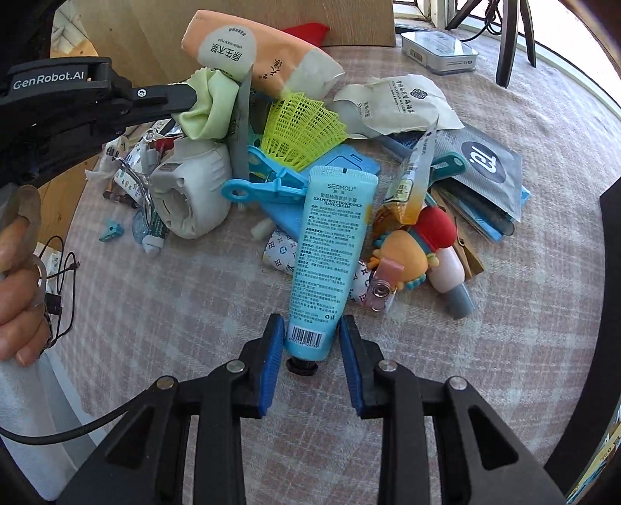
Looking through the camera, the checked cloth at (155, 330) is about 16.7 centimetres away.
Judging by eye, the blue hand cream tube at (330, 241) is 11.4 centimetres from the camera.
The direct distance between the spot at pixel (433, 435) and the green cloth at (209, 113) works out to 23.3 centimetres.
Seen from the camera, the spot at pixel (129, 253) lies at a depth of 20.0 centimetres.
